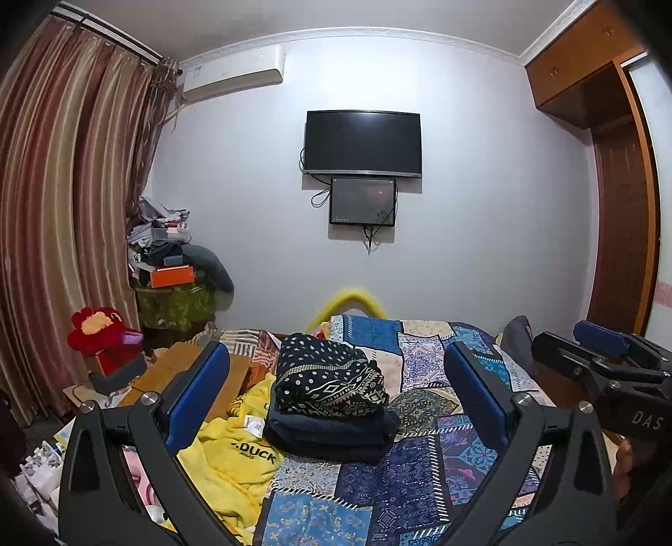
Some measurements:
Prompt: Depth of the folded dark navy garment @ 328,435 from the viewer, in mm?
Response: 411 mm from the camera.

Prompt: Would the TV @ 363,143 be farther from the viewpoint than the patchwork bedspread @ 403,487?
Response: Yes.

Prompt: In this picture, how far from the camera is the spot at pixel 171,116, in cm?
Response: 151.8 cm, roughly.

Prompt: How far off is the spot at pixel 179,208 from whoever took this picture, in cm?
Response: The depth is 164.4 cm.

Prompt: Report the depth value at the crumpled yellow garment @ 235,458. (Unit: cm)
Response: The depth is 35.0 cm.

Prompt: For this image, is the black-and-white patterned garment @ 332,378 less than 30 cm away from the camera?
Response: No.

